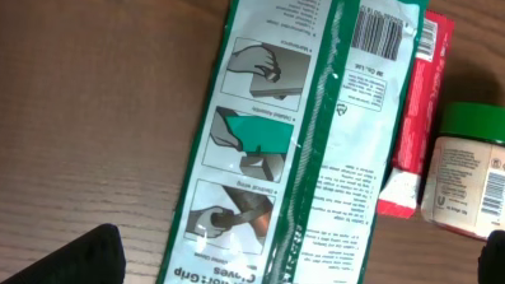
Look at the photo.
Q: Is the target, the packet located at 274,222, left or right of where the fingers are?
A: left
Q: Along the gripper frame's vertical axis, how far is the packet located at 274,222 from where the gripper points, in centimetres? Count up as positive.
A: -11.1
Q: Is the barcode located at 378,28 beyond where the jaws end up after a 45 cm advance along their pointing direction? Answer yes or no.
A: No
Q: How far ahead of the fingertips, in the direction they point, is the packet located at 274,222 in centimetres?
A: 13.5
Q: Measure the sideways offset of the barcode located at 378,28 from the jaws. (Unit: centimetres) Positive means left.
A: -5.0
